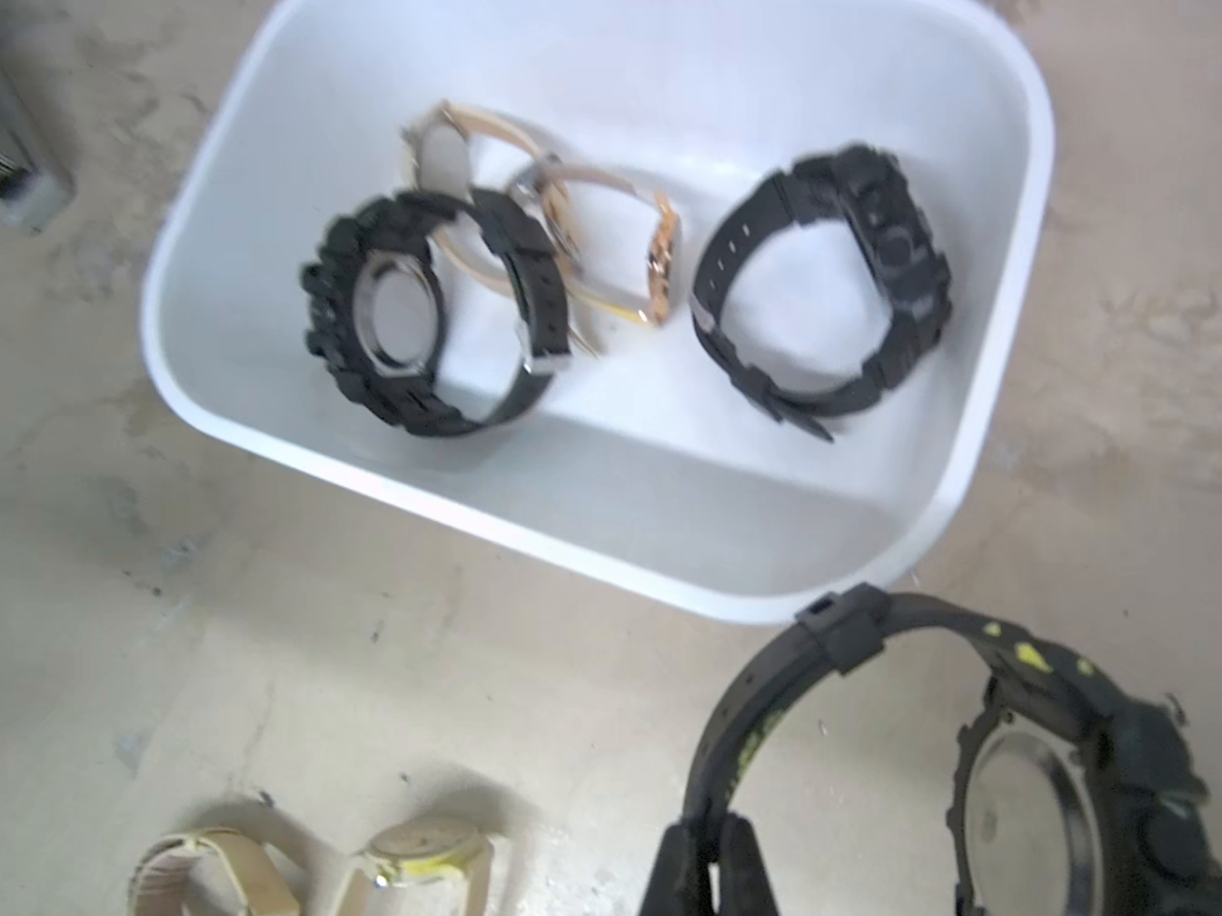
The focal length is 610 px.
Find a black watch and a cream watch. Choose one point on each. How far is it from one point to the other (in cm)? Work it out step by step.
Black watch: pixel (849, 186), depth ≈ 17.6 cm
Cream watch: pixel (432, 849), depth ≈ 18.6 cm
Gap in the image plane ≈ 22.1 cm
Depth gap = 18.6 − 17.6 = 1.0 cm
Straight-line distance = √(gap in the image plane² + depth gap²) = √(22.1² + 1.0²) = 22.1 cm
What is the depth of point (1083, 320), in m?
0.205
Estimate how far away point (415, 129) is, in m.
0.235
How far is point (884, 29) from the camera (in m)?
0.172
